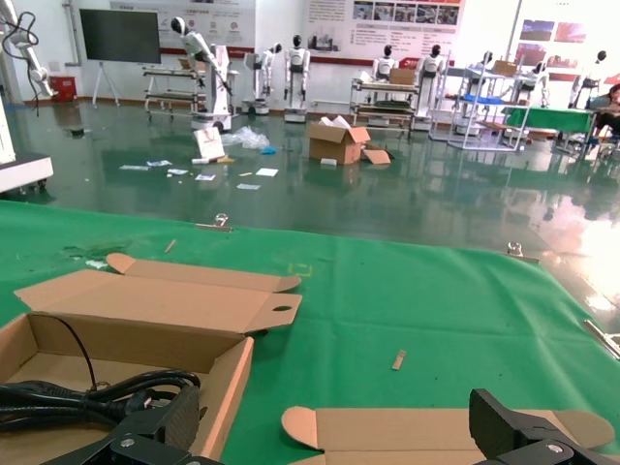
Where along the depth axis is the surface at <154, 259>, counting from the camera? 2.1 feet
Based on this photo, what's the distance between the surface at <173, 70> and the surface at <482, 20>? 14.3 feet
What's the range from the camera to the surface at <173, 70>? 17.6 feet
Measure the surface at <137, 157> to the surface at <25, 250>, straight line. 11.8 feet
